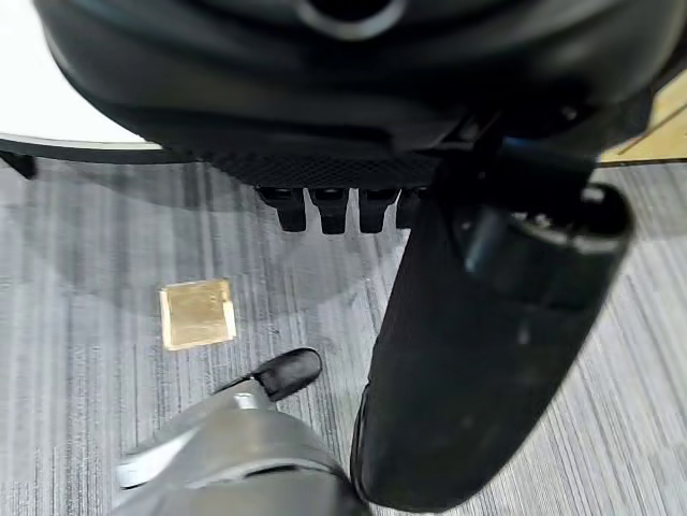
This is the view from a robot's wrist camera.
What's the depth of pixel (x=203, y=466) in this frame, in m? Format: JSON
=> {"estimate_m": 0.123}
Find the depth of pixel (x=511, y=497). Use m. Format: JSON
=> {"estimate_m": 0.614}
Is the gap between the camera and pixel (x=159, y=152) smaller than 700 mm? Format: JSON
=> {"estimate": true}
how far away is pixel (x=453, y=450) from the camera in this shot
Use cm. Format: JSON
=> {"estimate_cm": 6.8}
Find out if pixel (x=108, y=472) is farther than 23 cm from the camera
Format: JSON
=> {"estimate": true}
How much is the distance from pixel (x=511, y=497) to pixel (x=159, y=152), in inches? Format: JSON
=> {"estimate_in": 30.7}
